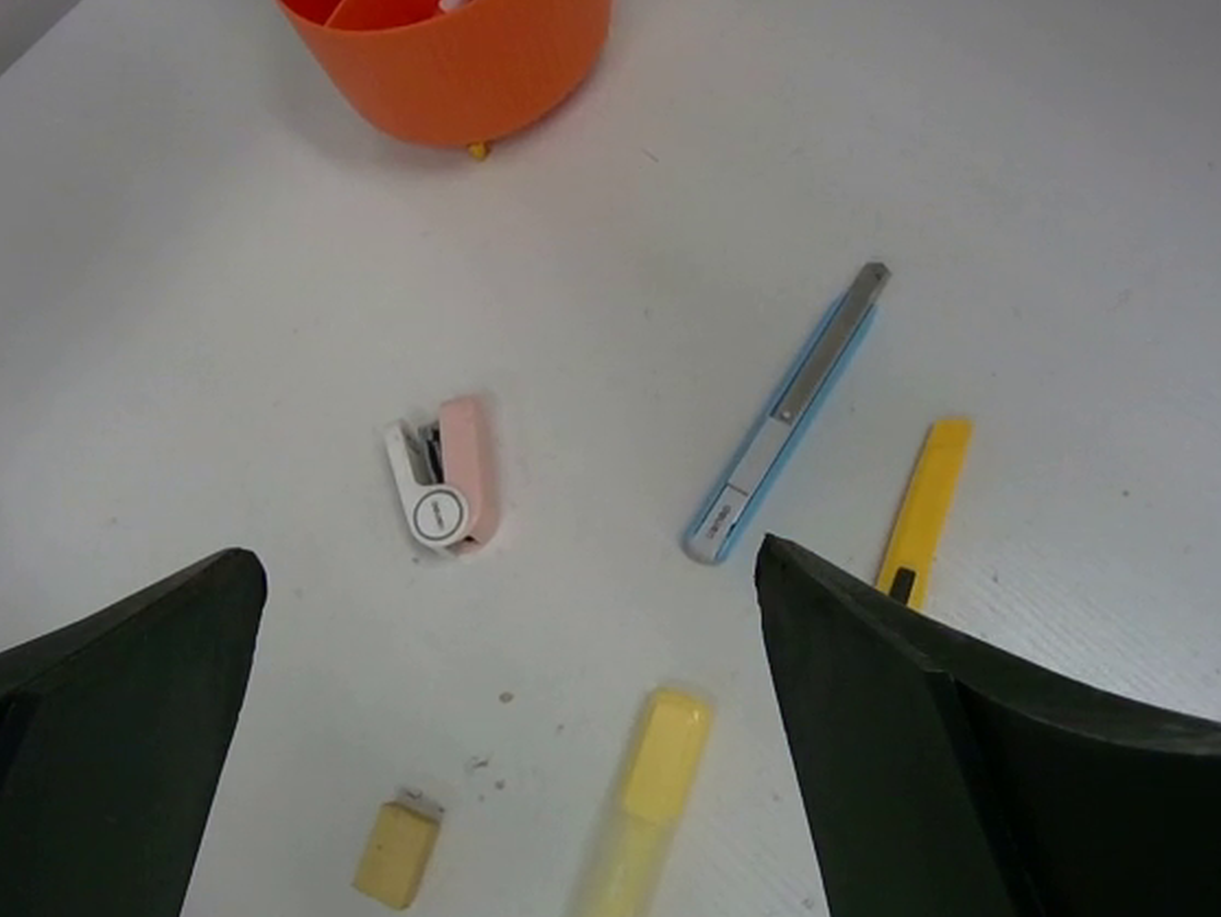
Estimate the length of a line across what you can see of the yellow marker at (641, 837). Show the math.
Real span: about 2.4 cm
Opposite edges: (604, 825), (668, 847)
Span in the image = sqrt((668 - 604)^2 + (847 - 825)^2) = 68 px
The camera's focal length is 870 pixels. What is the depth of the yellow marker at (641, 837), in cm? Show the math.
Distance from the camera = focal length * real span / span in the image = 870 * 2.4 / 68 = 30.7 cm
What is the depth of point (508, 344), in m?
0.392
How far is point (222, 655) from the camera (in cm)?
13.1
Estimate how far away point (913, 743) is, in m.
0.088
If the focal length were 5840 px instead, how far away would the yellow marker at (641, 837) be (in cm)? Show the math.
Distance from the camera = focal length * real span / span in the image = 5840 * 2.4 / 68 = 206.1 cm
